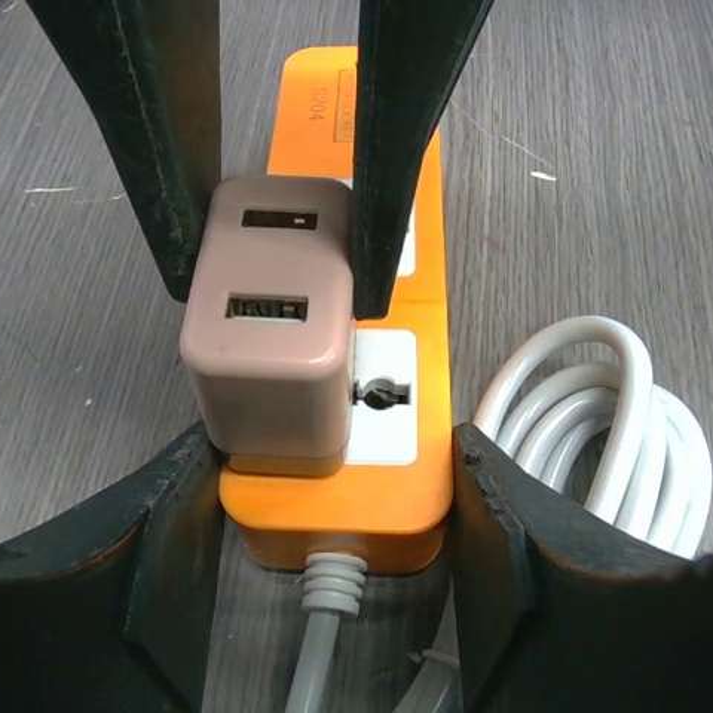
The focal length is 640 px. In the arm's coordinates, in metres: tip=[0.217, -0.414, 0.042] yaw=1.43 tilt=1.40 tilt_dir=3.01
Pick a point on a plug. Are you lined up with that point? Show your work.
Plug: pixel (268, 320)
Spot straight below the gripper: (333, 437)
Offset right in the image: about -0.006 m
Offset up in the image: about -0.006 m, after correcting for the viewing angle (in raw pixels, the point is above the landing spot)
Image right, in the arm's axes = (cos(yaw), sin(yaw)) = (cos(1.43), sin(1.43)) = (0.140, 0.990)
Image up, in the arm's axes = (-sin(yaw), cos(yaw)) = (-0.990, 0.140)
Move = offset right * image right + offset up * image up = -0.006 * (0.140, 0.990) + (-0.006) * (-0.990, 0.140) = (0.005, -0.007) m
New position = tip + move = (0.217, -0.414) + (0.005, -0.007) = (0.222, -0.421) m
Length of the move = sqrt(0.005^2 + (-0.007)^2) = 0.009 m
Lined up (within 0.02 m)? 0.009 < 0.02, so yes
